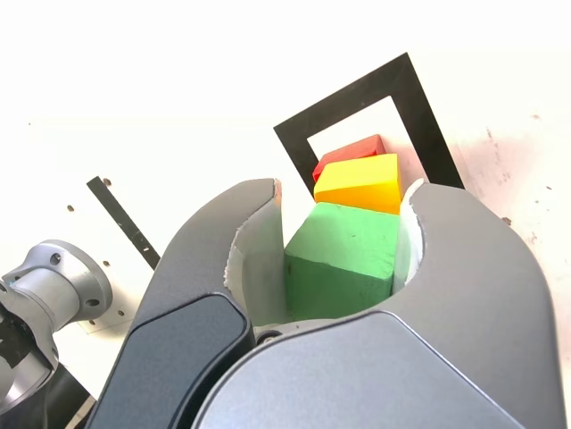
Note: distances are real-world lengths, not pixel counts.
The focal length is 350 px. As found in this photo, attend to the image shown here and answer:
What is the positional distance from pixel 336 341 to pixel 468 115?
201mm

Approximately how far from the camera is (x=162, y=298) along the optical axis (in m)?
0.07

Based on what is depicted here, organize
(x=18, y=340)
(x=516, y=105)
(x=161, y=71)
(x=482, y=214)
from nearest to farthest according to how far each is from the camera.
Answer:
(x=482, y=214) < (x=516, y=105) < (x=161, y=71) < (x=18, y=340)

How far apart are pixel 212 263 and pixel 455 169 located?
0.20 metres

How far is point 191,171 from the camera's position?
285mm

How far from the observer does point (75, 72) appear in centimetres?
27.4

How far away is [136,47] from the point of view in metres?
0.25

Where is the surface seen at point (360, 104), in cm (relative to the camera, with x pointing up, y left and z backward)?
(7.1, -5.0, -22.4)

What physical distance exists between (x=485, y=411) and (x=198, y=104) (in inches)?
9.94

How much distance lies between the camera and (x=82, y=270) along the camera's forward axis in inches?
14.41

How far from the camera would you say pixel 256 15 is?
218 mm

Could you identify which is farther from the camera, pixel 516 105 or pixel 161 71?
pixel 161 71

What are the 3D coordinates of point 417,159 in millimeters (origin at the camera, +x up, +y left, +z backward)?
(37, -89, -230)

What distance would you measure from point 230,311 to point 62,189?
1.114 feet

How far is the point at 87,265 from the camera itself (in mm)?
367

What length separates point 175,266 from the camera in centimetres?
8.2

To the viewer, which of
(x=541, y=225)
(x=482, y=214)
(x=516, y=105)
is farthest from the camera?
(x=541, y=225)

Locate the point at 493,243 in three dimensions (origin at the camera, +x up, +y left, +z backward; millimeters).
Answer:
(-6, -46, -75)

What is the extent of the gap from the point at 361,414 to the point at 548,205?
23.5 centimetres

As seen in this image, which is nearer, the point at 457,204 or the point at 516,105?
the point at 457,204

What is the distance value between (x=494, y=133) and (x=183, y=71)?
21.1cm

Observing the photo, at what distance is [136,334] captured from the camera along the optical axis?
6.8 cm
